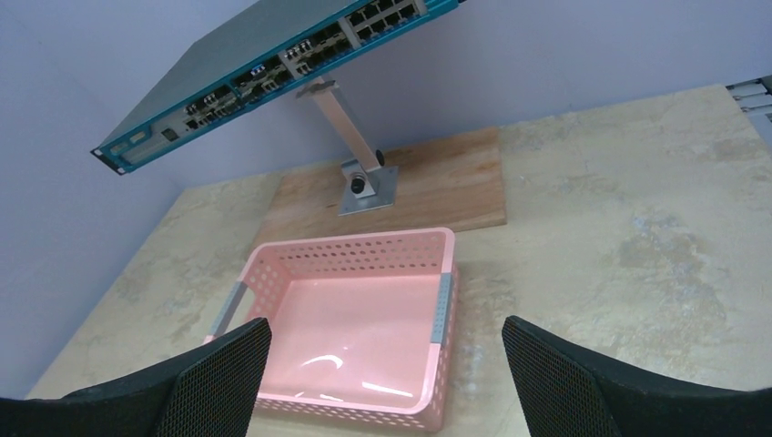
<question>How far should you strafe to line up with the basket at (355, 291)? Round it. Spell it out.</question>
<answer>five centimetres to the left</answer>
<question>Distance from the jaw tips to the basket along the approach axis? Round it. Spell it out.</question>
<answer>twenty-six centimetres</answer>
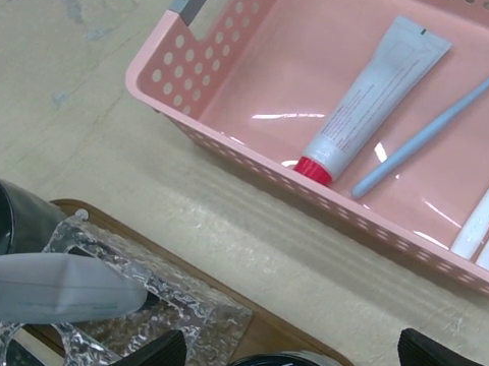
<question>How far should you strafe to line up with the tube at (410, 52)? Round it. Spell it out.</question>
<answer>nine centimetres to the right</answer>
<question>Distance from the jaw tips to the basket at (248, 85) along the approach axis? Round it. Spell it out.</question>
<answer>twenty-seven centimetres</answer>
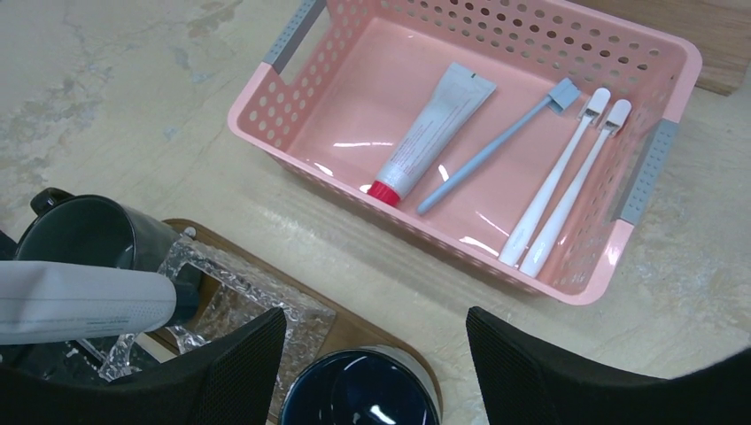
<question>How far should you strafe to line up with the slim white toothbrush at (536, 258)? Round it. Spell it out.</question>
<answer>thirteen centimetres to the right</answer>
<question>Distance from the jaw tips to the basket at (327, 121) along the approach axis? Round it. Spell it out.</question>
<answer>twenty-six centimetres</answer>
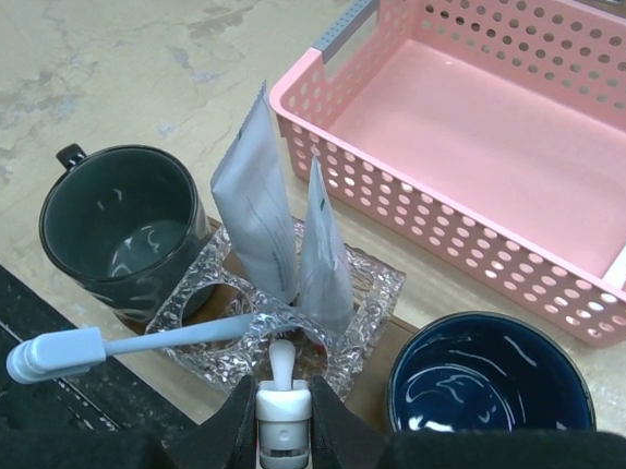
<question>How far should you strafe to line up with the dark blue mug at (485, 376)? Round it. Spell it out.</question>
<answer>eleven centimetres to the right</answer>
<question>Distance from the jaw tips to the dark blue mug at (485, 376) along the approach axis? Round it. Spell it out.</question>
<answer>seven centimetres</answer>
